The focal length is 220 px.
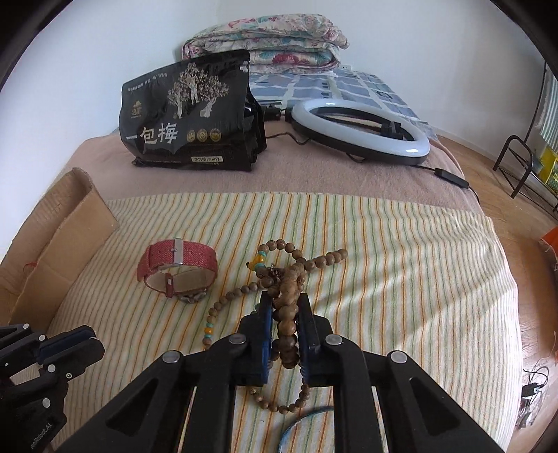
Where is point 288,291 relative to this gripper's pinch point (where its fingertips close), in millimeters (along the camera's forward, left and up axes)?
(-22, -3, 12)

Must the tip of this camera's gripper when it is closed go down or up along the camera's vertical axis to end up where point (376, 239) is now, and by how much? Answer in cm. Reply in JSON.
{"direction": "up", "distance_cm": 3.9}

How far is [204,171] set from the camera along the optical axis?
0.260m

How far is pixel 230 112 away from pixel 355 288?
8.62 inches

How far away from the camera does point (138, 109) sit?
0.222 metres

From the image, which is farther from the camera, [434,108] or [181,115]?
[434,108]

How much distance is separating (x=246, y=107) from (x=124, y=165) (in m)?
0.270

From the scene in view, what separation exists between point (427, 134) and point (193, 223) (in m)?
0.530

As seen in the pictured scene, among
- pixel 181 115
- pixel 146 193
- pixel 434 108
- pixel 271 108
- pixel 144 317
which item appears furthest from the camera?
pixel 434 108

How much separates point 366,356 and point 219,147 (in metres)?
0.250

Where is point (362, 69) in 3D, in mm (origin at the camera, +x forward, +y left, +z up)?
(956, -517, 1092)

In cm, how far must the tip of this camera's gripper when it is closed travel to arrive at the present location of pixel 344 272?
6.4

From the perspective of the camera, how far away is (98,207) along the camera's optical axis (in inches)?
6.68

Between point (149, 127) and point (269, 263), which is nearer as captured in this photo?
point (269, 263)

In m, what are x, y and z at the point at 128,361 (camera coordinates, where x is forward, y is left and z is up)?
(0.123, 0.125, -0.098)

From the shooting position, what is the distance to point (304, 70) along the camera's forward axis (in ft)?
2.364

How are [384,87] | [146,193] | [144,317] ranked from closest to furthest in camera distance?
[144,317], [146,193], [384,87]

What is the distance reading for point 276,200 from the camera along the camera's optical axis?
21.8cm

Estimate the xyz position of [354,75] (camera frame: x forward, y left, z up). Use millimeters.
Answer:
(830, -389, 880)

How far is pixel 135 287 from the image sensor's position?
0.163m

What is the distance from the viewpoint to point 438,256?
6.67 inches

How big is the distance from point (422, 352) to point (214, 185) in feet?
0.893

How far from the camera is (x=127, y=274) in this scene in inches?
6.71

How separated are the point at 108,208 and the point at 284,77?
2.697ft

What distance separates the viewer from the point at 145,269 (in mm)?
122

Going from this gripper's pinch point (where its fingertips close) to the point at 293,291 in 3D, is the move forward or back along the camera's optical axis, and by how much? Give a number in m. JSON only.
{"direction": "back", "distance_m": 0.022}

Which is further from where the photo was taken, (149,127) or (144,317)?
(149,127)
